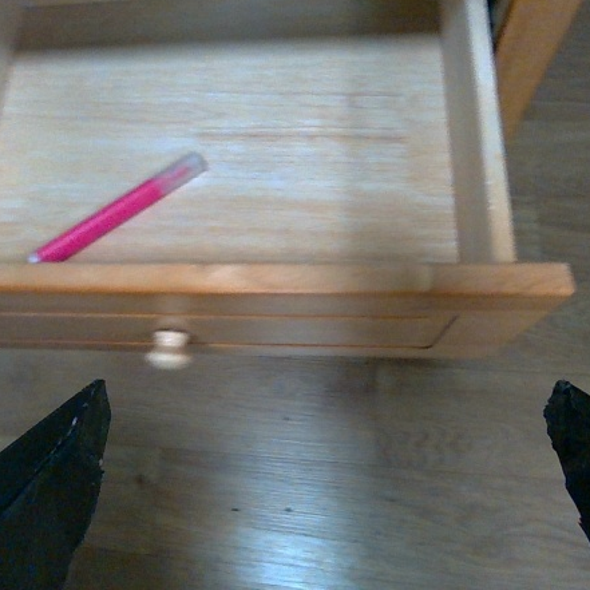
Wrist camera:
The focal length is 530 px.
Sideways move to line up with the pink marker @ (119,209), please. [inches] Digits only. Use signs: + is right.
-4.4

lateral offset of the open drawer @ (248,299) from the gripper fingers? [inches] Digits only. Count right as positive.
-0.8

Looking down the gripper's axis, how far ahead of the tips is the open drawer @ (248,299)? [inches] Digits only.
4.9

